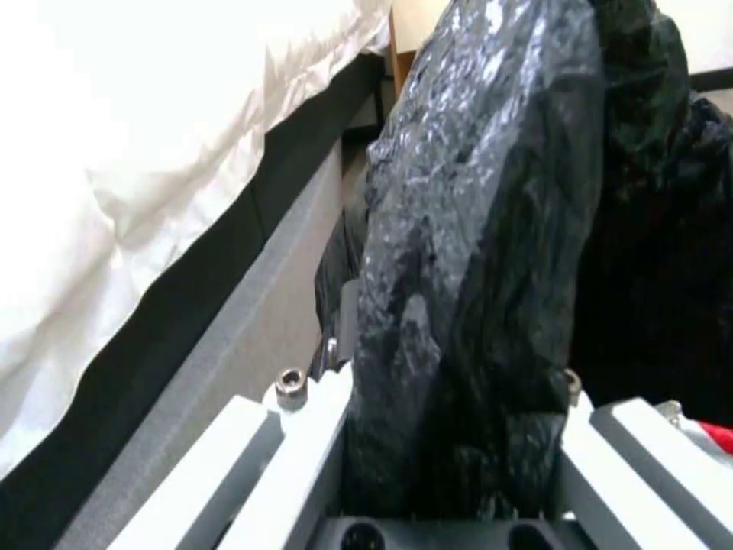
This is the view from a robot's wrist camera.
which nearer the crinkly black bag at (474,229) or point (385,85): The crinkly black bag at (474,229).
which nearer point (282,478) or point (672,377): Point (282,478).
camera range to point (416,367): 6.7 cm.
